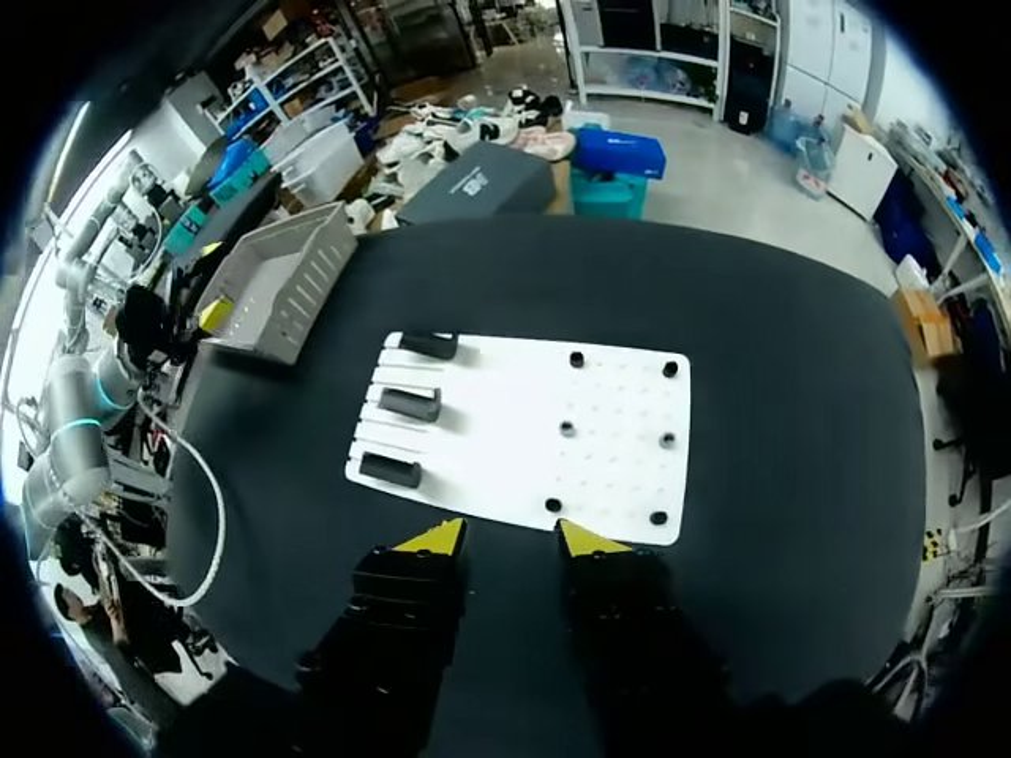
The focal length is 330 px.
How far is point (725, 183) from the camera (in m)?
1.34
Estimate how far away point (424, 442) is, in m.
0.28
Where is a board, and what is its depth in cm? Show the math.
Position in the image: (523, 425)
Opposite edges: (510, 523), (533, 340)
Span in pixels = √((533 − 510)² + (523 − 340)²) = 184 px
Real span ≈ 15.8 cm
Distance = focal length × real span / span in pixels = 330 × 15.8 / 184 = 28.3 cm
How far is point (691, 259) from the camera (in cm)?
30.5
